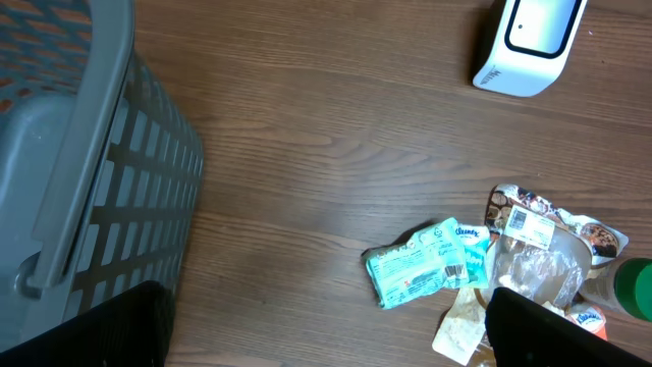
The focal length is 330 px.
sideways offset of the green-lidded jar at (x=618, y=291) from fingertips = right 0.316 metres
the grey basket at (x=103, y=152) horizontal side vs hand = left
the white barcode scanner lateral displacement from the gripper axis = right 0.235 metres
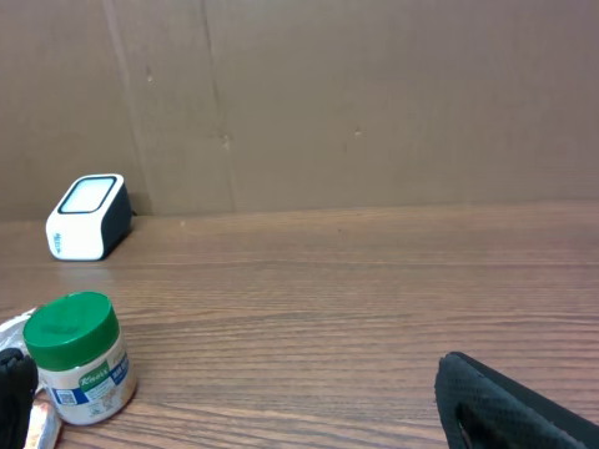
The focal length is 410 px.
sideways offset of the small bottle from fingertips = left 0.125 metres
